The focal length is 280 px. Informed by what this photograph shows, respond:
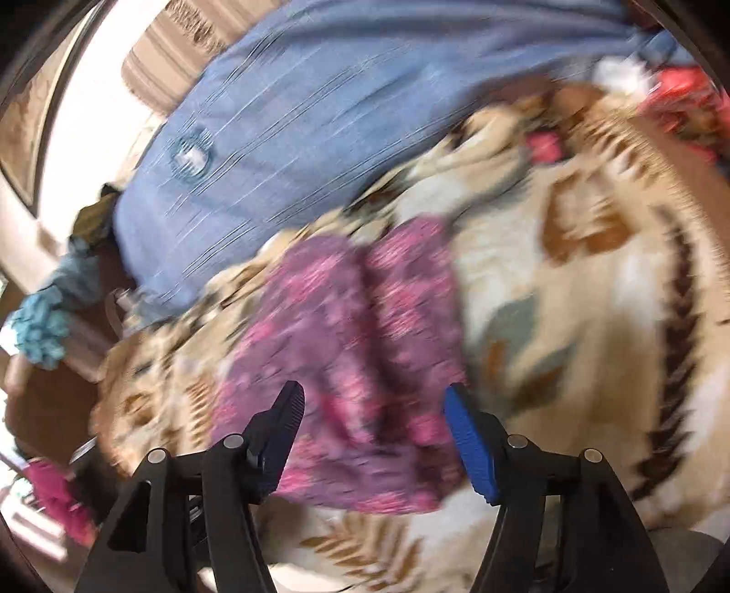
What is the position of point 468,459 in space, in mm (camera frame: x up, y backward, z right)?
(-50, -83, 34)

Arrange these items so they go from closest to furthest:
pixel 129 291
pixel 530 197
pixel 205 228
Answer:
pixel 530 197
pixel 205 228
pixel 129 291

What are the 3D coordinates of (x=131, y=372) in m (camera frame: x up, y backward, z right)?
(-0.158, -0.524, -0.619)

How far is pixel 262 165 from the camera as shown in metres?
0.436

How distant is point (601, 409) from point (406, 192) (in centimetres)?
34.3

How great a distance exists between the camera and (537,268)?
0.631 ft

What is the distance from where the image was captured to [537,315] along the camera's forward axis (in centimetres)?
17.7

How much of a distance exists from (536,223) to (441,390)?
16.9 cm

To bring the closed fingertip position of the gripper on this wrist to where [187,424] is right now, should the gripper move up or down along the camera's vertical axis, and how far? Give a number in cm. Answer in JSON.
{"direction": "down", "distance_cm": 15.8}

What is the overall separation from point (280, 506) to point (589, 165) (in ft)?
1.633

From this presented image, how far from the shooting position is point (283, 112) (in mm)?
372

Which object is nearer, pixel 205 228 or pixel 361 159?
pixel 361 159

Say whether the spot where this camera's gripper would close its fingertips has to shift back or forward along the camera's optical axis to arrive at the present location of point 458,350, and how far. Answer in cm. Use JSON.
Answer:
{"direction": "forward", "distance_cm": 7.1}

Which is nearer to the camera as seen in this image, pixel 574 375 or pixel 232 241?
pixel 574 375

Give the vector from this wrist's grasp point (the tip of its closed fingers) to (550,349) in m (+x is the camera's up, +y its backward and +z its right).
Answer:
(0.011, -0.031, 0.121)

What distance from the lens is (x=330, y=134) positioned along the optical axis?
1.265 ft

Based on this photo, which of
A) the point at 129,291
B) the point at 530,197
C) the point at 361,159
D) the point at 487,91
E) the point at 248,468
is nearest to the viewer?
the point at 248,468

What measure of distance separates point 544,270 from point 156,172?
2.547 feet

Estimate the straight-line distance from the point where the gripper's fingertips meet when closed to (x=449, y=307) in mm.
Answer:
117

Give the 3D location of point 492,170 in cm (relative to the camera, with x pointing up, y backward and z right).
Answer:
(17.7, -29.6, 15.5)

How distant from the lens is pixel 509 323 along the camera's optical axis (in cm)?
18.9

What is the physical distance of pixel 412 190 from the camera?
0.359 metres

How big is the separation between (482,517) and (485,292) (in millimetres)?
168

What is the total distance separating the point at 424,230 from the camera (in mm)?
277

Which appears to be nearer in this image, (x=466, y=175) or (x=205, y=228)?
(x=466, y=175)

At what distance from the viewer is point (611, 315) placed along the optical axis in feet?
0.457

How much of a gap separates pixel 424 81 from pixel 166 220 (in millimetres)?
645
